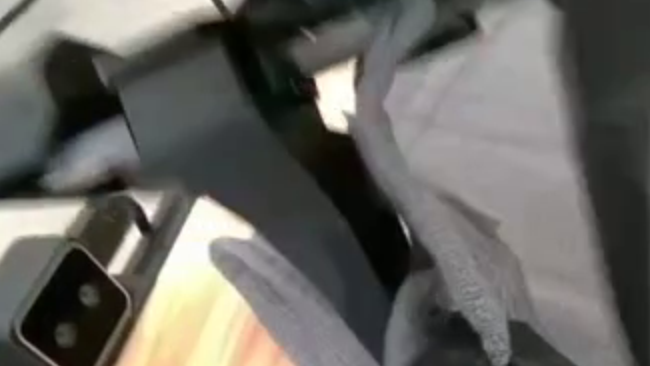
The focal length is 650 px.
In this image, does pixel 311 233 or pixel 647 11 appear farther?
pixel 311 233

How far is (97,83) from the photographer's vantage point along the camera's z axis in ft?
0.429

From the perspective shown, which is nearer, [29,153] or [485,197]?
[29,153]

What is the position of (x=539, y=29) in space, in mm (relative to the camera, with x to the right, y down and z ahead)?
(119, -86, 354)

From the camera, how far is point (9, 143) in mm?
129

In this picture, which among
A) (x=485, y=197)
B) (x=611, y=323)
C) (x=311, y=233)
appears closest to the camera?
(x=311, y=233)

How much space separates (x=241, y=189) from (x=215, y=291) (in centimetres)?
17.9

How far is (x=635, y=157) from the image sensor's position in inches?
4.27

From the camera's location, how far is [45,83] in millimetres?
126

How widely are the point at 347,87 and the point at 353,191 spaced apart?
0.230 metres

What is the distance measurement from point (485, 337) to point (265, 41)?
72mm

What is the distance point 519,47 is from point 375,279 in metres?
0.260

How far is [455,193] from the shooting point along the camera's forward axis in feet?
0.958

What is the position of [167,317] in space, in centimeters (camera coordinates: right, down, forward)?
(-6.7, 5.8, 29.1)

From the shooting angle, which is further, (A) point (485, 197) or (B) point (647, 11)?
(A) point (485, 197)

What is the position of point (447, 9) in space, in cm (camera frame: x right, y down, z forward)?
(2.4, -3.4, 12.9)

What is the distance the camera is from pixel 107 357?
0.274 metres

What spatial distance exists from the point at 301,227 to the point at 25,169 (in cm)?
5.1

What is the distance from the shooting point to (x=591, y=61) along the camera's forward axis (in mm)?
106

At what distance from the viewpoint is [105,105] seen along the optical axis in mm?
133

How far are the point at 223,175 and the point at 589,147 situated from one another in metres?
0.067

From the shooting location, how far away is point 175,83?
0.123 meters

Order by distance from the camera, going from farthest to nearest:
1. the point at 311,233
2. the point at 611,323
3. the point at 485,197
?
the point at 485,197 > the point at 611,323 > the point at 311,233
